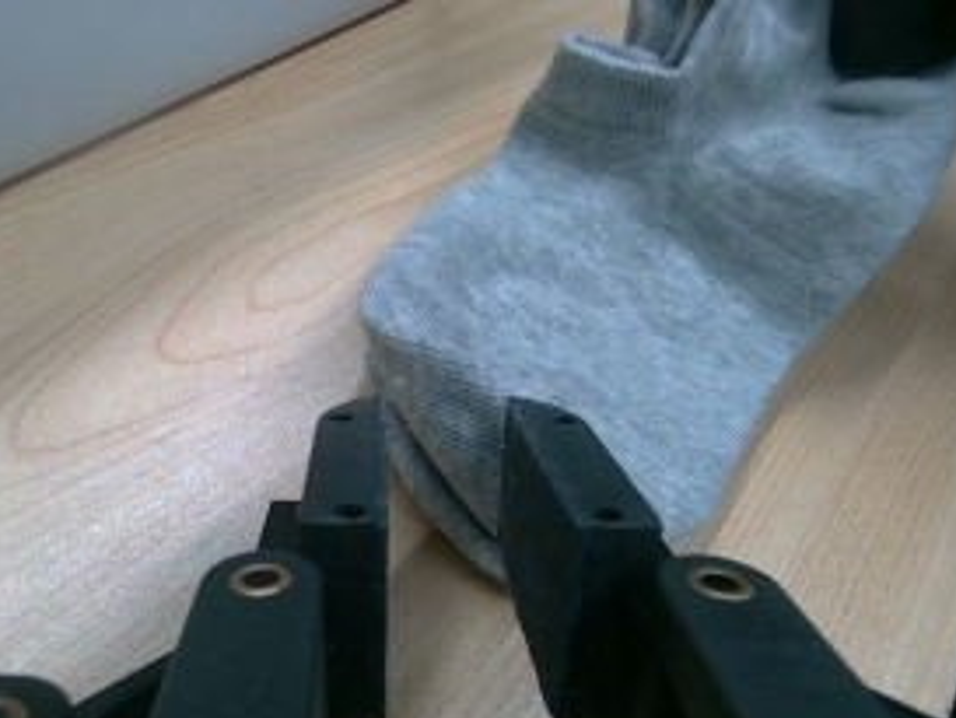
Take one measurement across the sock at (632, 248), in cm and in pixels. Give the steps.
True size ≈ 7.2 cm
Edges: (499, 155), (792, 360)
Size in pixels = √((792 − 499)² + (360 − 155)²) = 358 px
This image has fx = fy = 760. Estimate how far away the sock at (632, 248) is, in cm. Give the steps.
Depth = focal length × true size ÷ size in pixels = 760 × 7.2 ÷ 358 = 15.3 cm
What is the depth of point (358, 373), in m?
0.143
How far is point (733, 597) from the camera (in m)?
0.065
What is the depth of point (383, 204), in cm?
17.5
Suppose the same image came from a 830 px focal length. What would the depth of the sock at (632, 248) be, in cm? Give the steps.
Depth = focal length × true size ÷ size in pixels = 830 × 7.2 ÷ 358 = 16.7 cm
